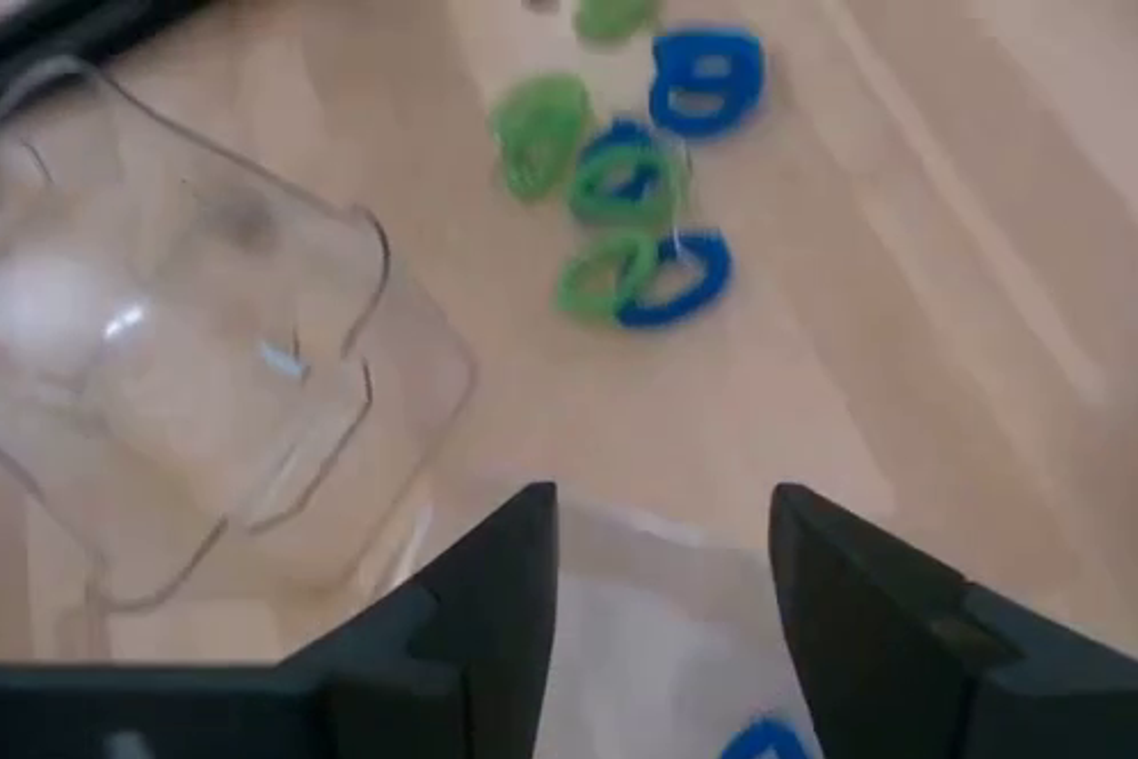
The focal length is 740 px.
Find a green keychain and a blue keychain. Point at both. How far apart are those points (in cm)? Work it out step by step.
Green keychain: at (540, 122), depth ≈ 41.3 cm
Blue keychain: at (693, 46), depth ≈ 40.6 cm
Offset in the image plane ≈ 9.4 cm
Depth offset = 41.3 - 40.6 = 0.7 cm
Distance = √(offset in the image plane² + depth offset²) = √(9.4² + 0.7²) = 9.4 cm
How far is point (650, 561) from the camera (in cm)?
32.7
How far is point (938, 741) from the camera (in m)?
0.062
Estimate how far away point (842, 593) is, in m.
0.080
